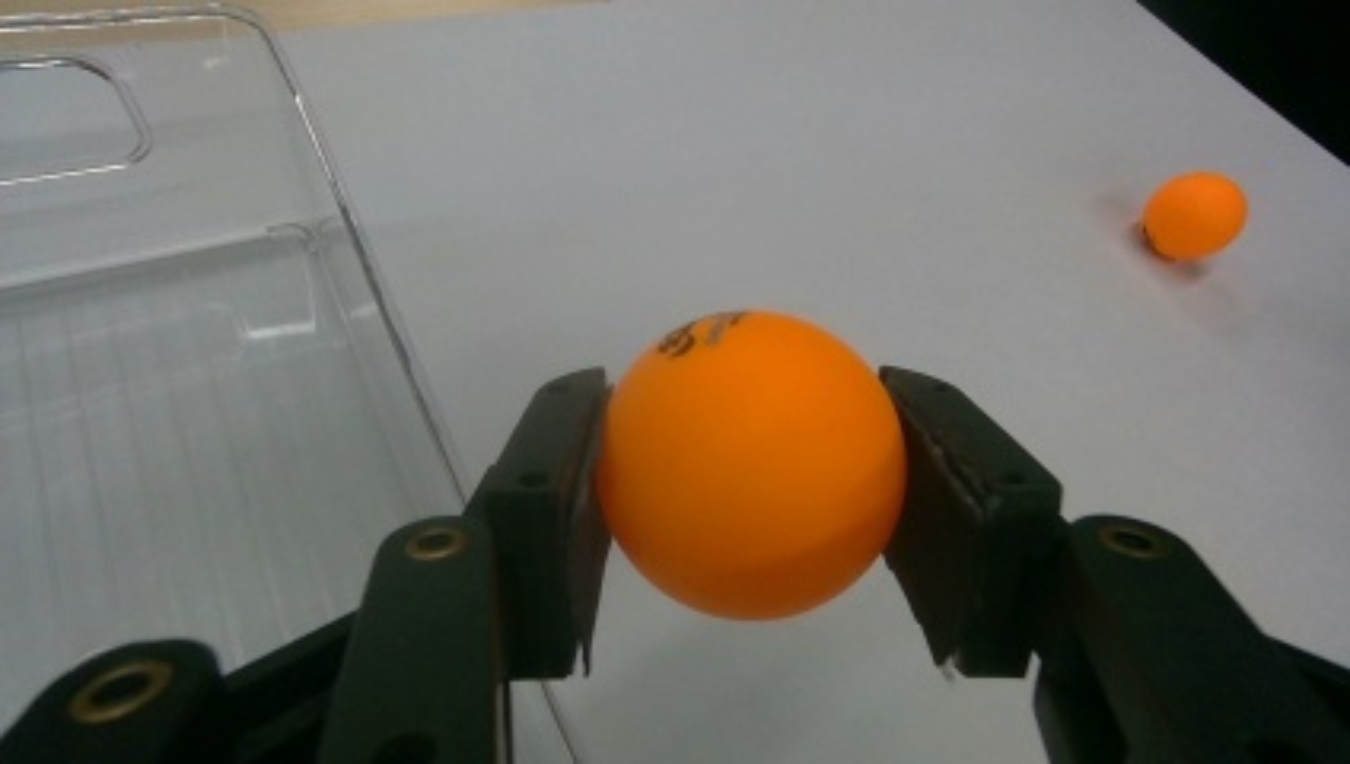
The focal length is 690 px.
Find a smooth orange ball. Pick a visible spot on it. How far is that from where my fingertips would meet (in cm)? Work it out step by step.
Where the fingertips would meet: at (734, 427), depth ≈ 11.4 cm
Smooth orange ball: at (1198, 205), depth ≈ 31.0 cm
Forward = object depth - fingertip depth = 31.0 - 11.4 = 19.6 cm
Right of the fingertips ≈ 22.7 cm
Down from the fingertips ≈ -8.7 cm
Total distance = √(forward² + right² + down²) = √(19.6² + 22.7² + (-8.7)²) = 31.2 cm
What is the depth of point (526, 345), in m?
0.232
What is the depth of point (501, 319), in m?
0.235
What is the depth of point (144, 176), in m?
0.233
